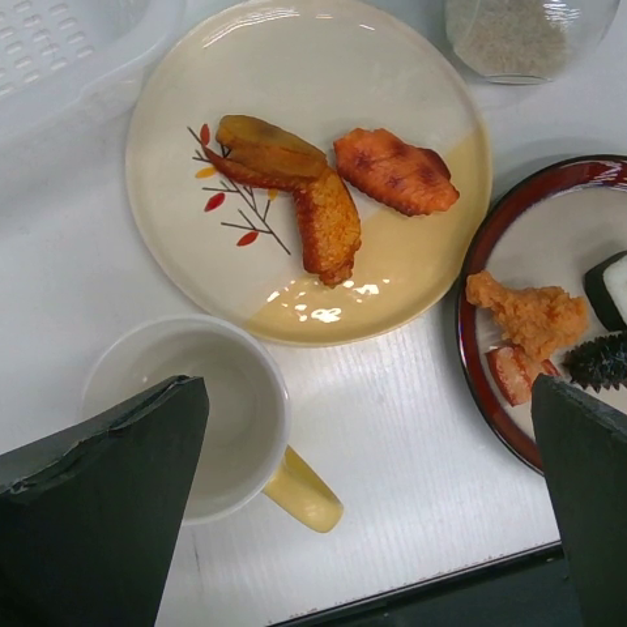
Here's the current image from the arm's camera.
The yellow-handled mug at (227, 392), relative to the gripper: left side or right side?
left

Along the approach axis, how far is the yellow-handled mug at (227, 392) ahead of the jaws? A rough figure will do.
about 2 in

